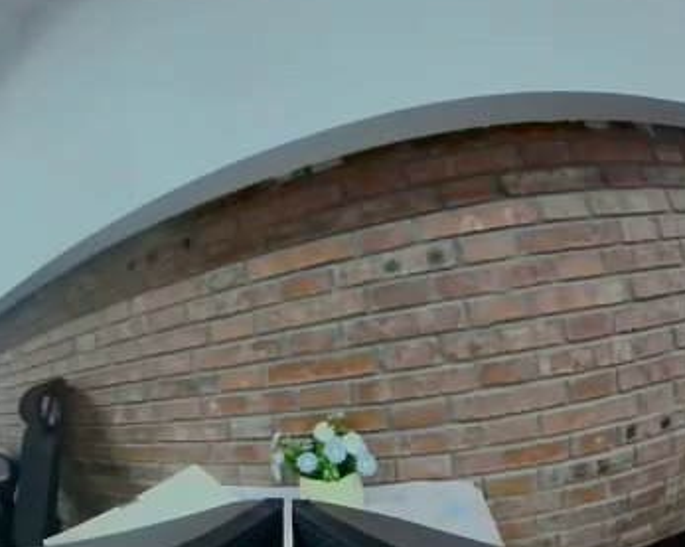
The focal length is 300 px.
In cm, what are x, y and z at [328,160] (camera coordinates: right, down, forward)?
(-2.6, -24.0, 64.4)

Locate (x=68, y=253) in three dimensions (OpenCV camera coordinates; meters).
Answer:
(-0.696, -0.094, 0.597)

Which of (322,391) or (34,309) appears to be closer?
(322,391)

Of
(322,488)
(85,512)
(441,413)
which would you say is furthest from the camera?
(85,512)

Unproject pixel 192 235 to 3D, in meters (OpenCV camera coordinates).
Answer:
(-0.355, -0.103, 0.675)

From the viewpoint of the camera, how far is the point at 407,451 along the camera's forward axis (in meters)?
0.519

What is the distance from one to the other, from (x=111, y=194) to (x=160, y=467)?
70.9 cm

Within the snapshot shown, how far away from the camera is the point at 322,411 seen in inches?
21.99

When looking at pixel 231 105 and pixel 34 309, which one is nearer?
pixel 231 105

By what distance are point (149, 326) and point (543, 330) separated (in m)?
0.892

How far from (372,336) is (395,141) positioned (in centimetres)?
37.6

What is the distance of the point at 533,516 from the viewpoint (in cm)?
44.7

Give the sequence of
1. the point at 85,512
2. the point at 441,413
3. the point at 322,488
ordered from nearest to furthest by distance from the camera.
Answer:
the point at 322,488 → the point at 441,413 → the point at 85,512

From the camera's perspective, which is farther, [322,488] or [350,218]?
[350,218]

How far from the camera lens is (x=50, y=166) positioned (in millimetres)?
645

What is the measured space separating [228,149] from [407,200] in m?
0.350

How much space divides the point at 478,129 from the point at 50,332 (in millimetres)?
1365

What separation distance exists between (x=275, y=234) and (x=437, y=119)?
0.379 metres

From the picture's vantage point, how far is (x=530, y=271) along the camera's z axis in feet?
1.797

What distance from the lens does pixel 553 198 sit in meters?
0.563

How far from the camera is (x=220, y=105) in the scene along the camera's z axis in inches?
21.55

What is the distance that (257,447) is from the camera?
1.847 feet

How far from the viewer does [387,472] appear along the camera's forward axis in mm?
515
